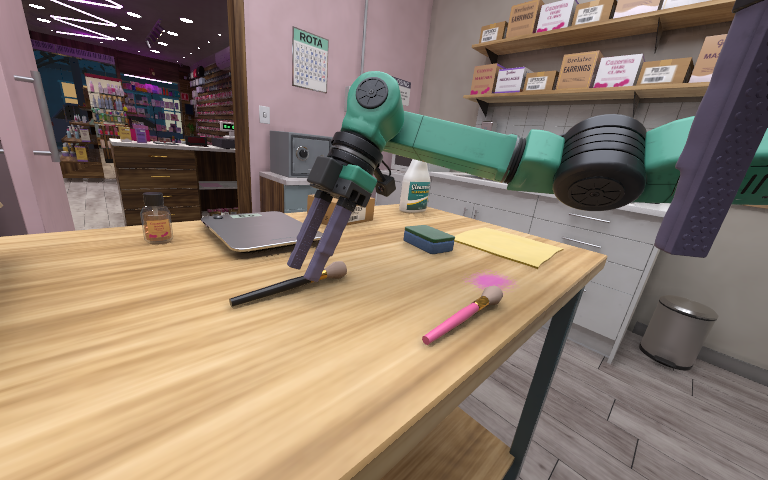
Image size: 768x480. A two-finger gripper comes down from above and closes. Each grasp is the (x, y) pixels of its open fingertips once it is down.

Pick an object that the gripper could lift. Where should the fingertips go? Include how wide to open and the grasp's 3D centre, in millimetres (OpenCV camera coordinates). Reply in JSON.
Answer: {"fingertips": [[454, 309], [482, 325]], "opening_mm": 40, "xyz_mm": [103, 94, 355]}

